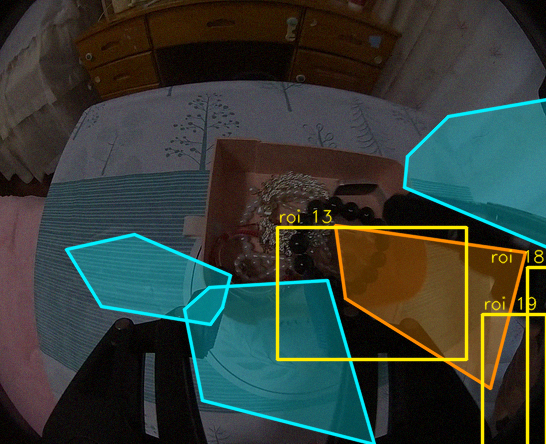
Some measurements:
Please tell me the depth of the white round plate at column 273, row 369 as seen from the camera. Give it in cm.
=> Maybe 13.8 centimeters.
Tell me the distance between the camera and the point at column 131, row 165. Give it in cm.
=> Its depth is about 19.1 centimeters.
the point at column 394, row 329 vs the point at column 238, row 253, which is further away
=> That would be the point at column 238, row 253.
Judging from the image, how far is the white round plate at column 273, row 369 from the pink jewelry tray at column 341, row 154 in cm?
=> Approximately 18.9 centimeters.
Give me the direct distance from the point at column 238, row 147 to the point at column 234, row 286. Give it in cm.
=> Just about 10.7 centimeters.
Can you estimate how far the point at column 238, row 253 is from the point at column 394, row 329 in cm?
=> That's roughly 12.4 centimeters.
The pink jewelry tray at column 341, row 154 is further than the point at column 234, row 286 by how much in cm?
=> Roughly 2.2 centimeters.
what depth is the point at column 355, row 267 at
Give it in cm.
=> Roughly 15.9 centimeters from the viewpoint.
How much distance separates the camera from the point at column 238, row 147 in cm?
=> 16.1 centimeters.
